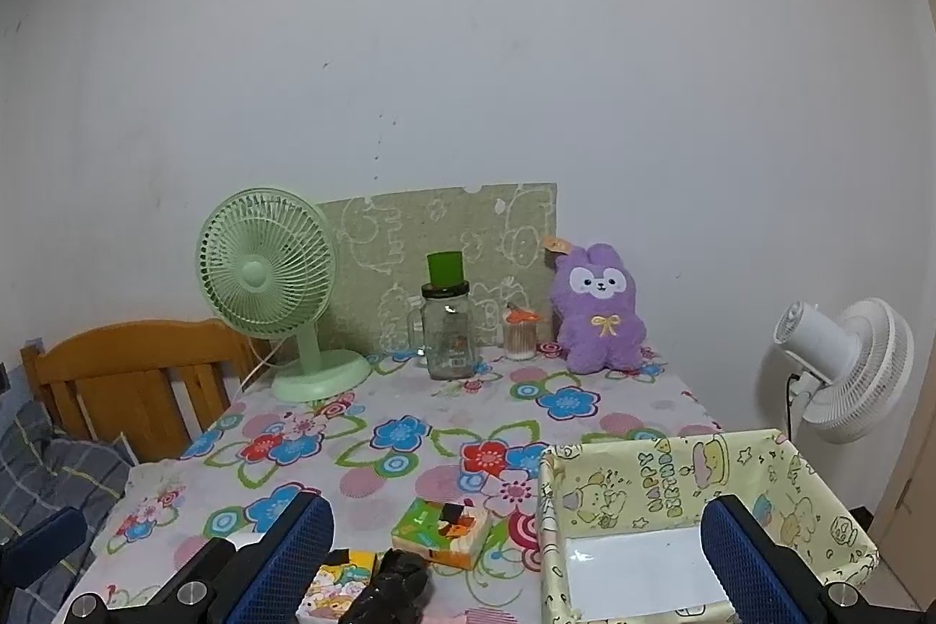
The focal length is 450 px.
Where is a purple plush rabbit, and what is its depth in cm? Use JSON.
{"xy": [593, 292], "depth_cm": 67.7}
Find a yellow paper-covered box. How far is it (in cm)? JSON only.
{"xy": [617, 487], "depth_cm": 32.4}
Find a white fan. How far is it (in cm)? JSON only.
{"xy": [854, 360], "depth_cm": 63.4}
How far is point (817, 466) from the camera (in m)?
1.002
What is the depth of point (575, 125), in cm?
67.0
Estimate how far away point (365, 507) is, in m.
0.411
